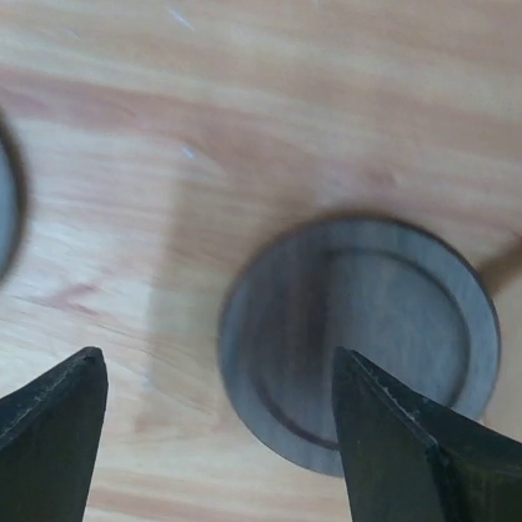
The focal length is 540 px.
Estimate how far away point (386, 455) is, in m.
0.098
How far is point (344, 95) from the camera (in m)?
0.169
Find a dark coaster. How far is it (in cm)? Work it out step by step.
Pixel: (362, 286)
Opposite edges: (227, 391), (480, 284)
Span in the image = √((480 - 227)² + (391 - 284)²) = 275 px
True span ≈ 9.1 cm
Depth = focal length × true span / span in the image = 540 × 9.1 / 275 = 17.9 cm
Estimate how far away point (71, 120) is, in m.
0.170
